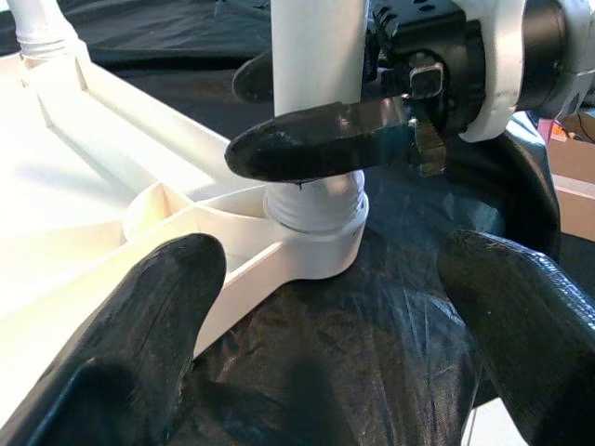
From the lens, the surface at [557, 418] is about 6.2 centimeters away.
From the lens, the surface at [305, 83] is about 13.3 centimeters away.
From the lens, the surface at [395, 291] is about 19.3 centimeters away.
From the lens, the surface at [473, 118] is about 13.8 centimeters away.
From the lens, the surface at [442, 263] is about 10.0 centimeters away.
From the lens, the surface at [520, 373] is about 7.0 centimeters away.
